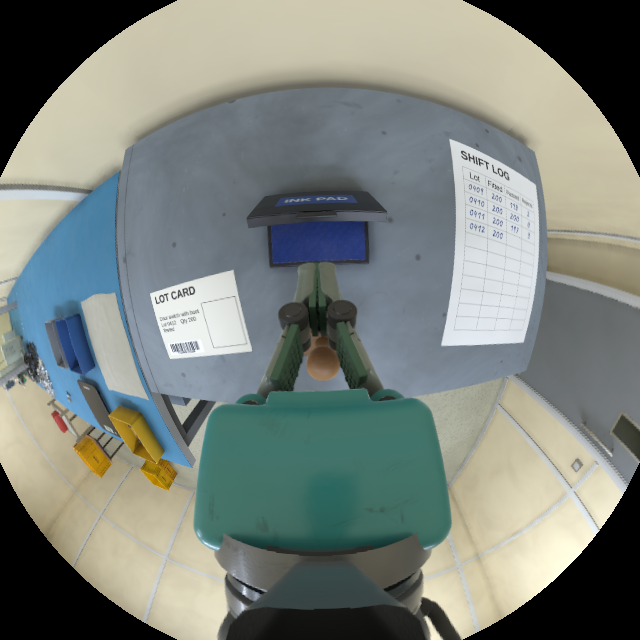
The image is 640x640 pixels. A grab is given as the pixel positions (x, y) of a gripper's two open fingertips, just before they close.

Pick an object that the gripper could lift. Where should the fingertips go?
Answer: [[315, 189], [317, 238]]

